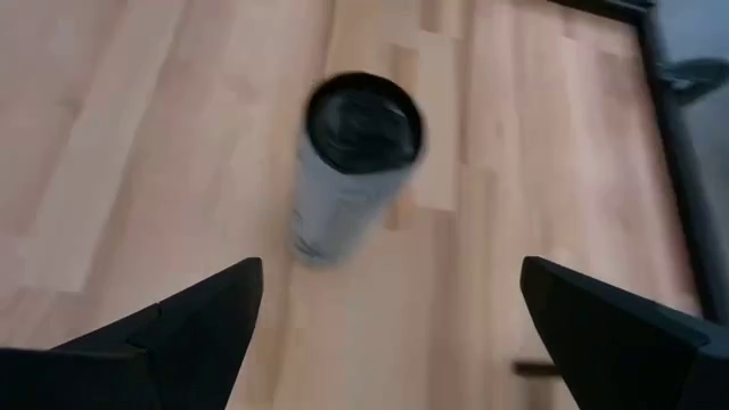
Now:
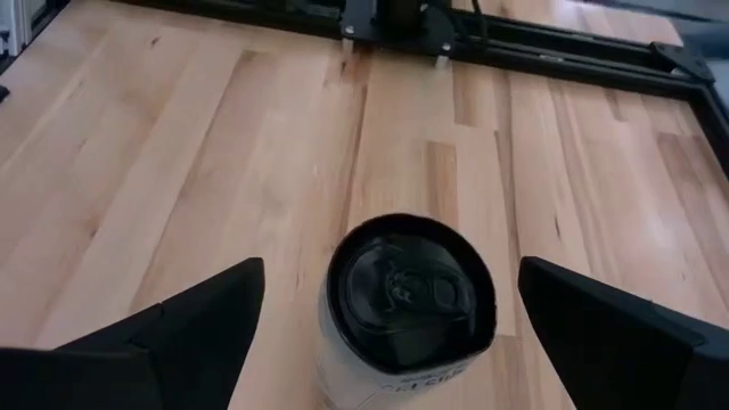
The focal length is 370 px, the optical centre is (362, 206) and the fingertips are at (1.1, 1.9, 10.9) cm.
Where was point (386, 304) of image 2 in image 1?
[347, 134]
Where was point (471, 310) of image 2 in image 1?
[407, 139]
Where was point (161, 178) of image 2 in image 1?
[138, 63]
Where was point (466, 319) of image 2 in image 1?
[404, 147]
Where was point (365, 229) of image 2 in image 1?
[332, 83]
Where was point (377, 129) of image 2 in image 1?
[346, 29]
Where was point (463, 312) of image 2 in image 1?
[402, 141]
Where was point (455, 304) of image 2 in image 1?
[397, 136]
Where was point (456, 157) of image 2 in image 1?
[417, 61]
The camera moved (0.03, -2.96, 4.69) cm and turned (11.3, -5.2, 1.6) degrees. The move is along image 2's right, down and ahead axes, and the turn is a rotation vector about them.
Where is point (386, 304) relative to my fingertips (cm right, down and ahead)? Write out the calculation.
In image 1: (347, 134)
Lens distortion: small
Without the rotation = (347, 134) rotated by (-11.3, 5.2, -1.6) degrees = (380, 208)
Shift in y = 208 - 304 = -96 px
Pixels from centre = 208 - 206 = 2 px
Depth = (focal length * move down - pixels from centre * move ahead) / shift = (370 * (-2.96) - 2 * 4.69) / (-96) = (-1095.2 - 9.38) / (-96) = -1104.58 / (-96) = 11.5 cm
Right of the camera = (x - centre x) * depth / focal length = (386 - 362) * 11.5 / 370 = 0.7 cm
Down from the camera = (y - centre y) * depth / focal length = (304 - 206) * 11.5 / 370 = 3.0 cm
From the fingertips = (right, down, depth) - fingertips = (0.7, 3.0, 11.5) - (1.1, 1.9, 10.9) = (-0.4, 1.1, 0.6) cm
Would the fingertips close on that exact spot? maybe
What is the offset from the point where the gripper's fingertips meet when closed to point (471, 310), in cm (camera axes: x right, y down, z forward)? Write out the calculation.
In image 1: (407, 139)
Lens distortion: small
Without the rotation = (407, 139) rotated by (-11.3, 5.2, -1.6) degrees = (440, 211)
Shift in y = 211 - 310 = -99 px
Pixels from centre = 211 - 206 = 5 px
Depth = (focal length * move down - pixels from centre * move ahead) / shift = (370 * (-2.96) - 5 * 4.69) / (-99) = (-1095.2 - 23.45) / (-99) = -1118.65 / (-99) = 11.3 cm
Right of the camera = (x - centre x) * depth / focal length = (471 - 362) * 11.3 / 370 = 3.3 cm
Down from the camera = (y - centre y) * depth / focal length = (310 - 206) * 11.3 / 370 = 3.2 cm
From the fingertips = (right, down, depth) - fingertips = (3.3, 3.2, 11.3) - (1.1, 1.9, 10.9) = (2.2, 1.3, 0.4) cm
Would the fingertips close on that exact spot? maybe
